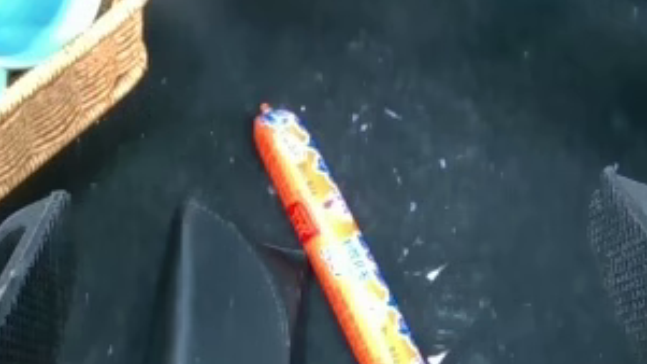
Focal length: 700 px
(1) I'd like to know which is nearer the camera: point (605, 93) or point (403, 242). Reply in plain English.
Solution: I'd say point (403, 242).
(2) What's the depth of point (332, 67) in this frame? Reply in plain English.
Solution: Maybe 40.9 centimetres.
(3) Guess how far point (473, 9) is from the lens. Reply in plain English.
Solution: Point (473, 9) sits about 45.5 centimetres away.
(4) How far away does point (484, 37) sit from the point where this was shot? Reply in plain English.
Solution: It's about 44.6 centimetres away.
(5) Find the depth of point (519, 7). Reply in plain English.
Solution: That's 46.5 centimetres.
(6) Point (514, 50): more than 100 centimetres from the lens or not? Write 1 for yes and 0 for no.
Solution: 0
